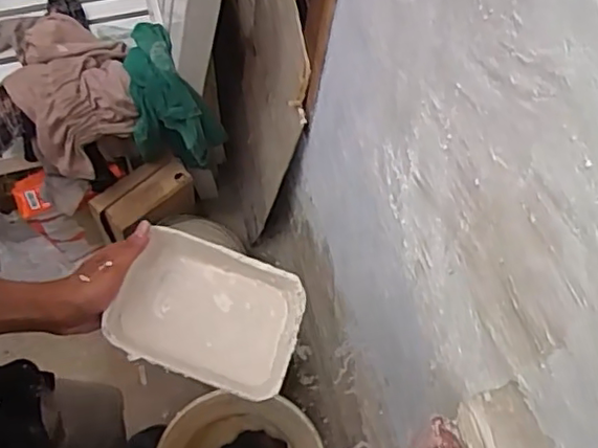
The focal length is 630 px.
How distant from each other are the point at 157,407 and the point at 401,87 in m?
1.12

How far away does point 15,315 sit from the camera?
542 mm

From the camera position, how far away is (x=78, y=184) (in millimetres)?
1333

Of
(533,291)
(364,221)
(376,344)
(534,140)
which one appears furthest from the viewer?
(376,344)

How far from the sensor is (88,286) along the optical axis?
56.0cm

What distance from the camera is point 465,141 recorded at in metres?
0.57

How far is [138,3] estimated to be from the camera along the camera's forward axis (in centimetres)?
153.3

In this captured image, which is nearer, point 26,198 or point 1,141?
point 1,141

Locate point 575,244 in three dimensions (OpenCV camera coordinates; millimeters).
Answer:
(188, 14, 445)

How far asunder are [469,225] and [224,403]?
43.02 inches

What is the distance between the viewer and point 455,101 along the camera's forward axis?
1.886ft

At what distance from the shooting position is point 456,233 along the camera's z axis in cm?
62.8

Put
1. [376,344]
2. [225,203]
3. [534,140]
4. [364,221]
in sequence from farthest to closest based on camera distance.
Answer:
[225,203]
[376,344]
[364,221]
[534,140]

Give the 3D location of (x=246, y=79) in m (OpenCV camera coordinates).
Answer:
(-0.133, -0.367, 1.600)

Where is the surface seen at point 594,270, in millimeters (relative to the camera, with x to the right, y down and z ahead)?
(193, 31, 427)

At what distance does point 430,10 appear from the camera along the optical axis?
0.59 meters

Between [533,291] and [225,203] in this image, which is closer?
[533,291]

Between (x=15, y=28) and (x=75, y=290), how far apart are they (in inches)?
41.27

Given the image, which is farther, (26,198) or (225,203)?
(225,203)

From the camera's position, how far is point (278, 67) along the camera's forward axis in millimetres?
1433

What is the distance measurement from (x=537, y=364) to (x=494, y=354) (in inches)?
3.02

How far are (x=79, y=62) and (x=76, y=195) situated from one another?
0.28 metres

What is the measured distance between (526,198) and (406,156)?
239 millimetres
